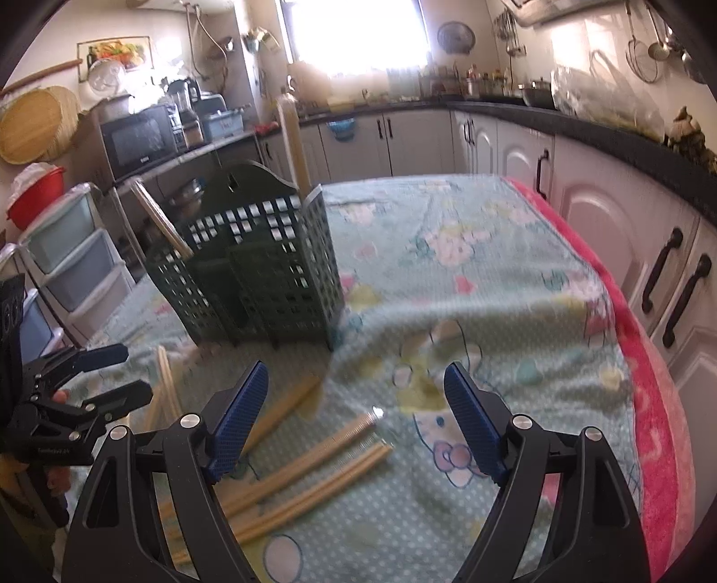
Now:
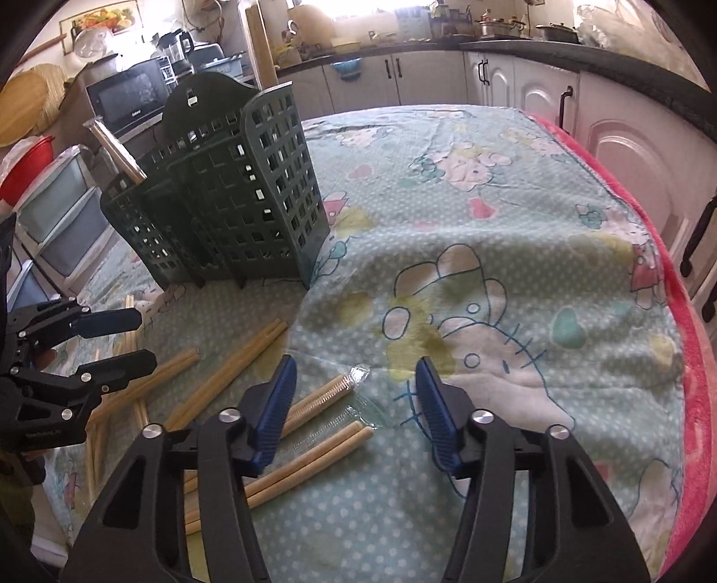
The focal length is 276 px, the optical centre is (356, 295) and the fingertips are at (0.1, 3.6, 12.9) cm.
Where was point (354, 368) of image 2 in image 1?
[374, 408]
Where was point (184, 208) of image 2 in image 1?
[237, 286]
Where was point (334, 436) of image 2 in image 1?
[364, 454]
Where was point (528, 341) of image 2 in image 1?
[497, 383]
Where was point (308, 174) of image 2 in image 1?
[332, 261]
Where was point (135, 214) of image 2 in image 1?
[179, 279]
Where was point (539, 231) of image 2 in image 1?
[509, 301]
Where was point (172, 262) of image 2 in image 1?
[210, 323]
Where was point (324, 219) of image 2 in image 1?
[341, 295]
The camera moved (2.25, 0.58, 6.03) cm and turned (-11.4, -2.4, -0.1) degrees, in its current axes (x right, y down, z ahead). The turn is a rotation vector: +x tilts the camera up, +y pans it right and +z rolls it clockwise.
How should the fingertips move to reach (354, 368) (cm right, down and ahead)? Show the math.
Match in image 1: (374, 408)
Lens distortion: too large to triangulate
Depth ≈ 13.7 cm
Right of the camera = (x - centre x) * depth / focal length = (354 - 356) * 13.7 / 276 = -0.1 cm
Down from the camera = (y - centre y) * depth / focal length = (368 - 295) * 13.7 / 276 = 3.6 cm
Offset = (right, down, depth) - fingertips = (-0.1, 3.6, 13.7) - (0.1, 3.6, 12.9) = (-0.2, 0.0, 0.8) cm
Is that point where the fingertips would close? maybe
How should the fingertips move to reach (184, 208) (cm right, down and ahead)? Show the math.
Match in image 1: (237, 286)
Lens distortion: too large to triangulate
Depth ≈ 14.8 cm
Right of the camera ≈ -11.2 cm
Down from the camera ≈ -5.6 cm
Offset = (right, down, depth) - fingertips = (-11.2, -5.6, 14.8) - (0.1, 3.6, 12.9) = (-11.3, -9.2, 1.9) cm
Is that point where the fingertips would close? no
